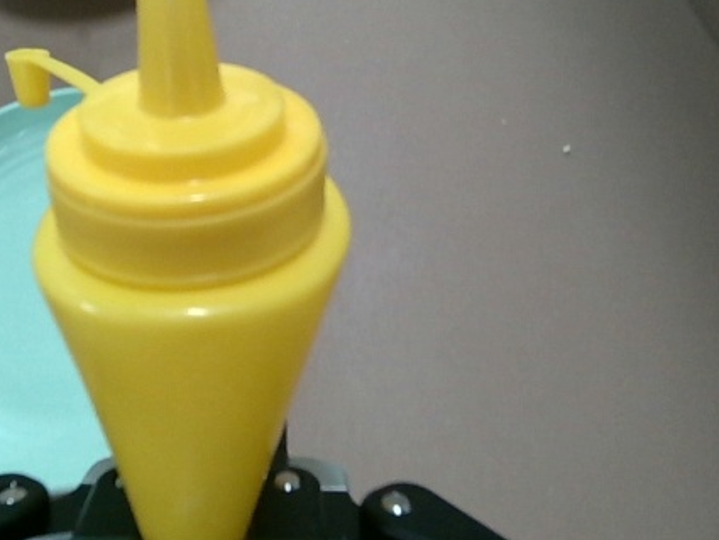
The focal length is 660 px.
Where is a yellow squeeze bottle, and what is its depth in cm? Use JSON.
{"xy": [192, 242], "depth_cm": 7.9}
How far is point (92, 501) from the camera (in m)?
0.114
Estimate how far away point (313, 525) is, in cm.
10.3
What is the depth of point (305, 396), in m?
0.299
